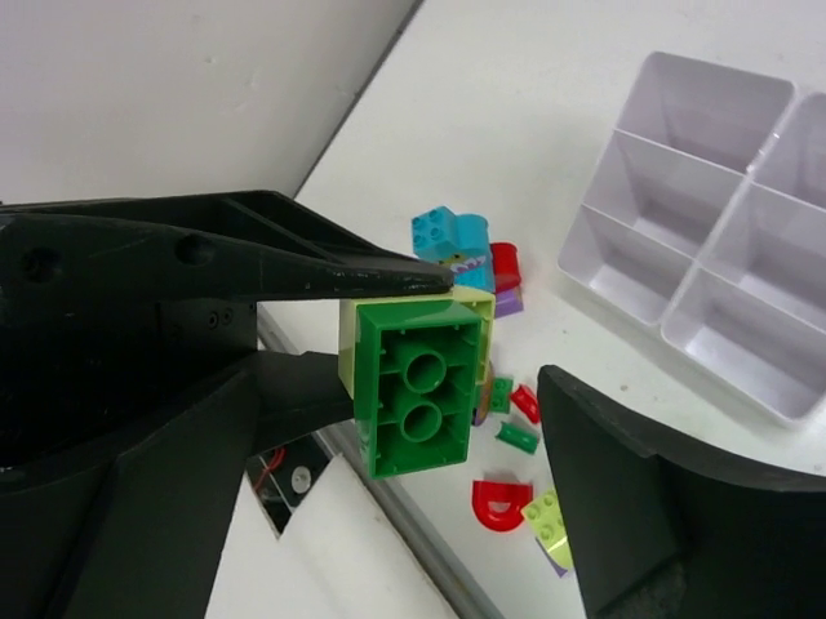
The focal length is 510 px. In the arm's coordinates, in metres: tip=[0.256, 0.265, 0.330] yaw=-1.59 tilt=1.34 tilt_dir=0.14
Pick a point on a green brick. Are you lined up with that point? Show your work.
Green brick: pixel (417, 347)
Going straight down, the gripper lands at: (397, 378)
Offset right in the picture ≈ 0.009 m
Offset up in the picture ≈ 0.007 m
Picture right, in the arm's axes = (cos(yaw), sin(yaw)) = (cos(-1.59), sin(-1.59)) = (-0.019, -1.000)
Picture up, in the arm's axes = (-sin(yaw), cos(yaw)) = (1.000, -0.019)
Move = offset right × picture right + offset up × picture up = 0.009 × (-0.019, -1.000) + 0.007 × (1.000, -0.019) = (0.007, -0.009) m
Goal = tip + move = (0.256, 0.265) + (0.007, -0.009) = (0.263, 0.256) m
Distance to move = √(0.007² + (-0.009)²) = 0.011 m
Lined up (within 0.02 m)? 0.011 < 0.02, so yes
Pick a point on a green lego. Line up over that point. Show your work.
Green lego: pixel (503, 386)
Going straight down, the gripper lands at: (397, 378)
Offset right in the picture ≈ -0.100 m (as if seen from straight overhead; perspective puts the point's pixel right of the landing spot)
Offset up in the picture ≈ 0.083 m
Picture right, in the arm's axes = (cos(yaw), sin(yaw)) = (cos(-1.59), sin(-1.59)) = (-0.019, -1.000)
Picture up, in the arm's axes = (-sin(yaw), cos(yaw)) = (1.000, -0.019)
Move = offset right × picture right + offset up × picture up = -0.100 × (-0.019, -1.000) + 0.083 × (1.000, -0.019) = (0.085, 0.098) m
Goal = tip + move = (0.256, 0.265) + (0.085, 0.098) = (0.341, 0.363) m
Distance to move = √(0.085² + 0.098²) = 0.130 m
Lined up before moving (within 0.02 m)? 0.130 ≥ 0.02, so no
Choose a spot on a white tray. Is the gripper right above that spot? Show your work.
White tray: pixel (661, 200)
Going straight down, the gripper lands at: (397, 378)
Offset right in the picture ≈ 0.061 m
Offset up in the picture ≈ 0.204 m
Picture right, in the arm's axes = (cos(yaw), sin(yaw)) = (cos(-1.59), sin(-1.59)) = (-0.019, -1.000)
Picture up, in the arm's axes = (-sin(yaw), cos(yaw)) = (1.000, -0.019)
Move = offset right × picture right + offset up × picture up = 0.061 × (-0.019, -1.000) + 0.204 × (1.000, -0.019) = (0.203, -0.065) m
Goal = tip + move = (0.256, 0.265) + (0.203, -0.065) = (0.459, 0.200) m
Distance to move = √(0.203² + (-0.065)²) = 0.213 m
Lined up (within 0.02 m)? 0.213 ≥ 0.02, so no
